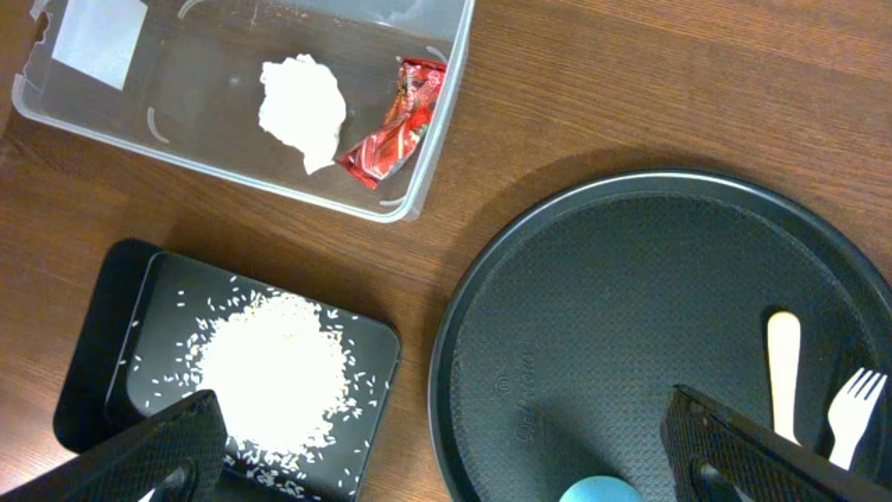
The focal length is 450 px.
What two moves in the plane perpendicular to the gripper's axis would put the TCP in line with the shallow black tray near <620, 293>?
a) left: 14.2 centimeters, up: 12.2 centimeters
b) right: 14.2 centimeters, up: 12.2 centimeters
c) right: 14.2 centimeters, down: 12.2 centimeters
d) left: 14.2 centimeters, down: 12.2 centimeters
c
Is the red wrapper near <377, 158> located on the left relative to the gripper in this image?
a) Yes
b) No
a
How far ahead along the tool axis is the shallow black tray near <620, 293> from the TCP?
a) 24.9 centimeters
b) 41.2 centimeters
a
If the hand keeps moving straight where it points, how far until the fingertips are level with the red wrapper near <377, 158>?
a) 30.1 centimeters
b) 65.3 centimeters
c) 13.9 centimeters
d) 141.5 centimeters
a
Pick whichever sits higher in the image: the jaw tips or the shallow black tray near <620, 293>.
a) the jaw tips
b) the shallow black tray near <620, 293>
b
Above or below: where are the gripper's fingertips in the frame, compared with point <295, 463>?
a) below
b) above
b
